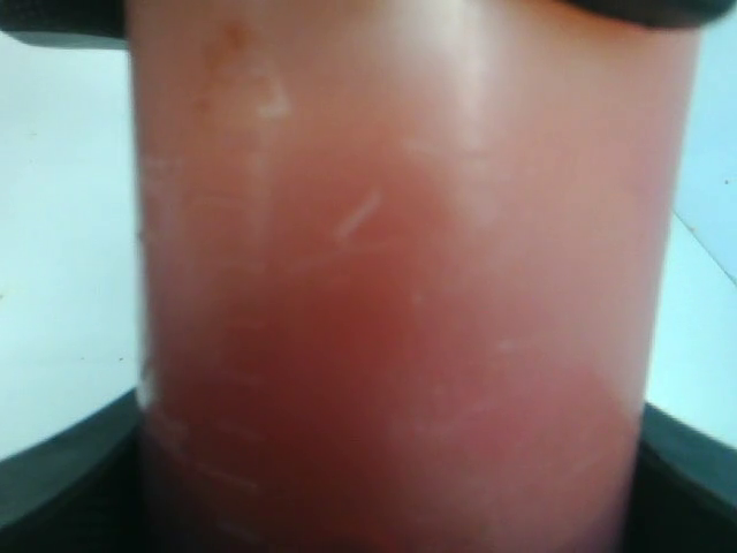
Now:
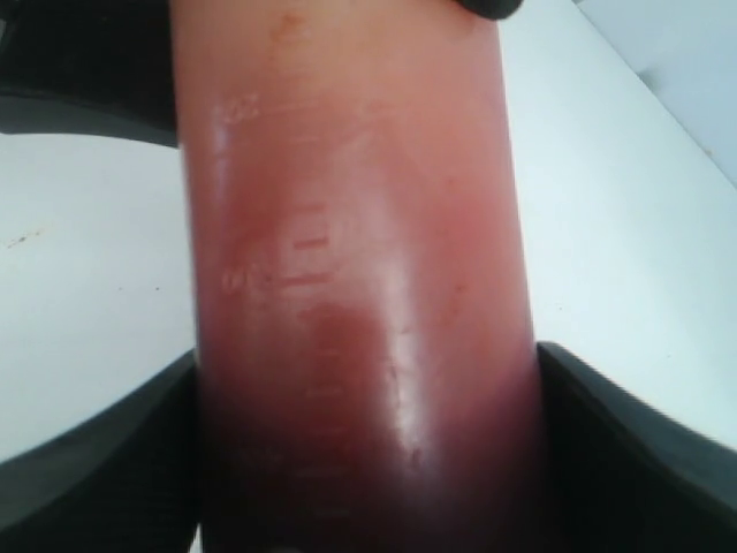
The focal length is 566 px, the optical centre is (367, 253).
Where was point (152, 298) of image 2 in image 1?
[124, 361]
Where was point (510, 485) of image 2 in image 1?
on the gripper
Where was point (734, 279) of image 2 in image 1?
[731, 357]
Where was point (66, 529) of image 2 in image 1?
on the gripper
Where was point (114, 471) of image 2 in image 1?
on the gripper
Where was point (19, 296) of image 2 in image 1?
out of view
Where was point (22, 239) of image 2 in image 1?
out of view
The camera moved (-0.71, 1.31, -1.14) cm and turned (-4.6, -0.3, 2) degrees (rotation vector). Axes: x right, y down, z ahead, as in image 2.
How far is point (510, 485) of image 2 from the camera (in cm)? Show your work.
In image 1: it moves with the camera, so can't triangulate
Depth ≈ 6.5 cm
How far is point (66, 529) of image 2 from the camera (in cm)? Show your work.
In image 1: it moves with the camera, so can't triangulate
Depth ≈ 6.8 cm
